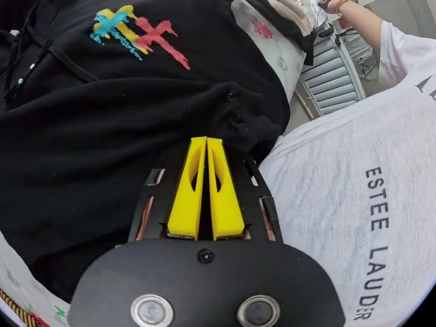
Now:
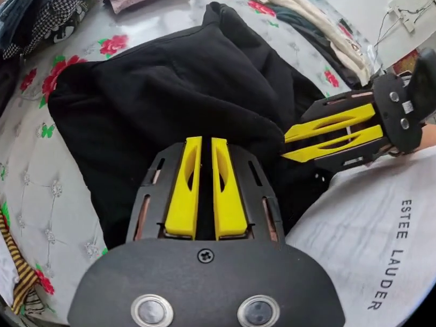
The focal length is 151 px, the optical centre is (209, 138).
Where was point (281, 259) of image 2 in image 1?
on the gripper
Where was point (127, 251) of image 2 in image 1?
on the gripper
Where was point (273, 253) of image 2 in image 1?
on the gripper
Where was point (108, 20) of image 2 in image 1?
out of view
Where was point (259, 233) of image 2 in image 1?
on the gripper
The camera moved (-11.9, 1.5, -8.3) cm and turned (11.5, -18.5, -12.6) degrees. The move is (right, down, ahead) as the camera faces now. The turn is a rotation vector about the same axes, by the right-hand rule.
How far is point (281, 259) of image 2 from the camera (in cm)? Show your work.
In image 1: it moves with the camera, so can't triangulate
Estimated depth ≈ 4.4 cm
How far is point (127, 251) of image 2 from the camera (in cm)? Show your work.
In image 1: it moves with the camera, so can't triangulate
Estimated depth ≈ 4.5 cm
